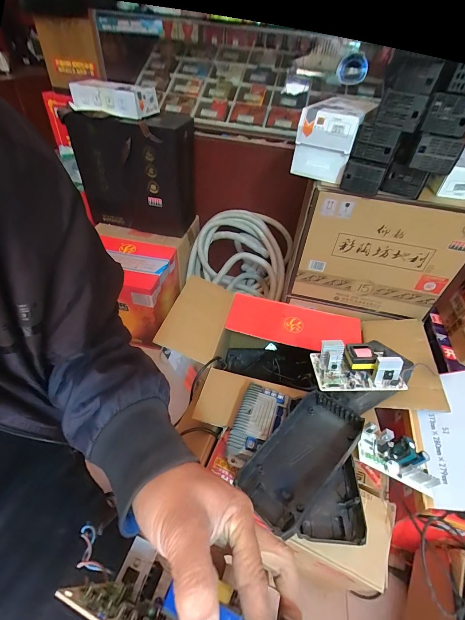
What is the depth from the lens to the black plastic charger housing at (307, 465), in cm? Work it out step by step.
Edges: (341, 404), (257, 514)
Actual size parallel to the image plane ≈ 22.6 cm
Apparent size = √((341 − 257)² + (514 − 404)²) = 138 px
Focal length ≈ 290 px
Depth = focal length × actual size ÷ apparent size = 290 × 22.6 ÷ 138 = 47.5 cm
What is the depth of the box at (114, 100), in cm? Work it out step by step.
Edges: (70, 94), (158, 105)
Actual size parallel to the image plane ≈ 27.1 cm
Apparent size = √((158 − 70)² + (105 − 94)²) = 89 px
Depth = focal length × actual size ÷ apparent size = 290 × 27.1 ÷ 89 = 88.3 cm
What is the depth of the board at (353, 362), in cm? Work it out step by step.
Edges: (311, 362), (404, 361)
Actual size parallel to the image plane ≈ 18.8 cm
Apparent size = √((404 − 311)² + (362 − 361)²) = 93 px
Depth = focal length × actual size ÷ apparent size = 290 × 18.8 ÷ 93 = 58.6 cm
